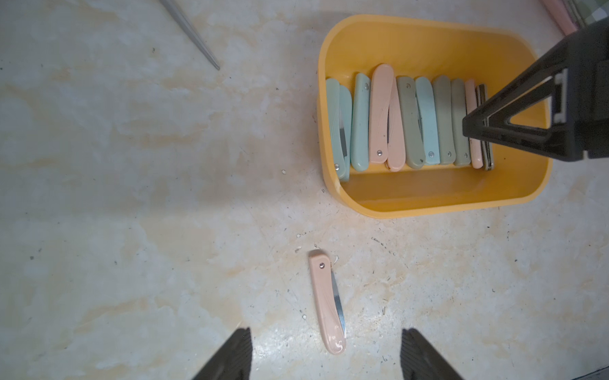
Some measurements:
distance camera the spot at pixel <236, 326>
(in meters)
0.220
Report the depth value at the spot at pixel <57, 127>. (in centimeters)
21.1
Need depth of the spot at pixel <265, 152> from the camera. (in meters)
0.240
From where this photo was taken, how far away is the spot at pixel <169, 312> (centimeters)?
21.3
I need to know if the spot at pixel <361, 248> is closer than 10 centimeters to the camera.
No
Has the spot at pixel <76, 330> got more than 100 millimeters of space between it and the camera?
Yes
